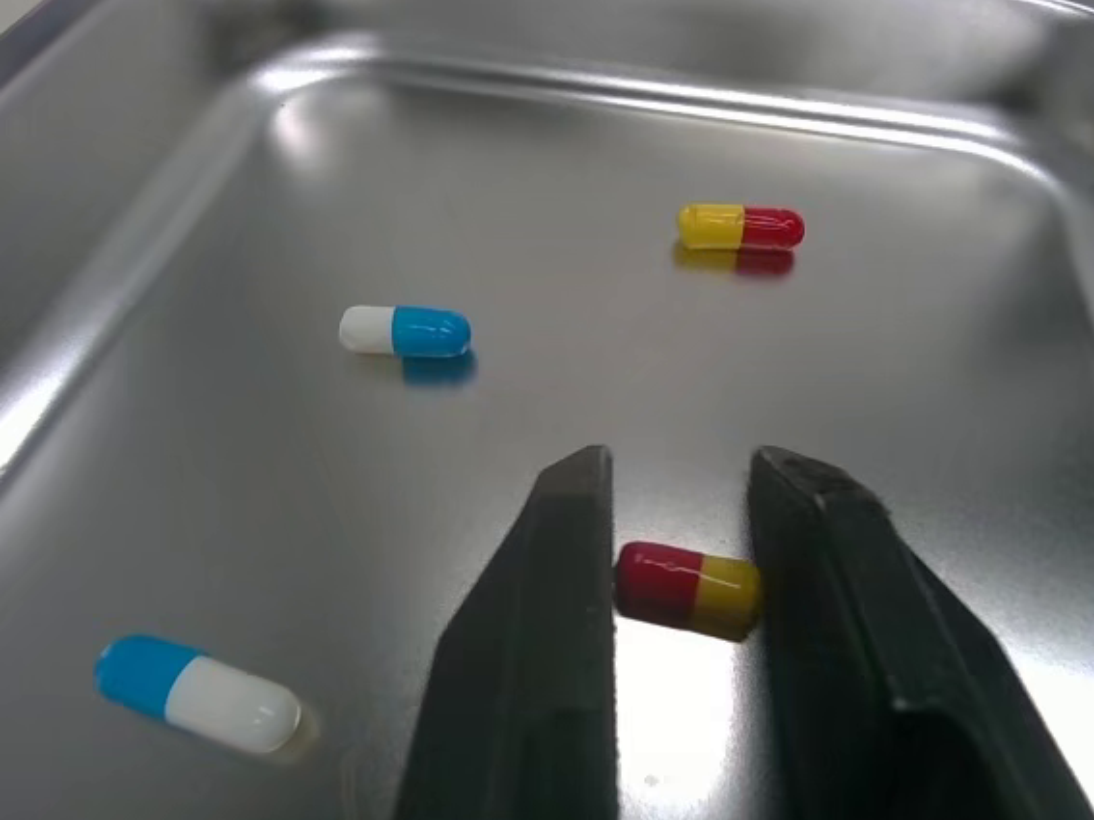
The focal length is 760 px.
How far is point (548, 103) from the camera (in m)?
0.156
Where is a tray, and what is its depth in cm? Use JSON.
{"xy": [267, 132], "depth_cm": 15.1}
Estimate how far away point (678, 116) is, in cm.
15.4
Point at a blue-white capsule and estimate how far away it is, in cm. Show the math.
Pixel: (396, 330)
Opposite edges: (340, 332), (469, 332)
Apparent size = 469 - 340 = 129 px
True size ≈ 2.1 cm
Depth = focal length · true size / apparent size = 760 · 2.1 / 129 = 12.4 cm
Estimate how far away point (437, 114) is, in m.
0.154
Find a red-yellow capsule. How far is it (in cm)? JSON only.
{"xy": [666, 585], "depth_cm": 9.3}
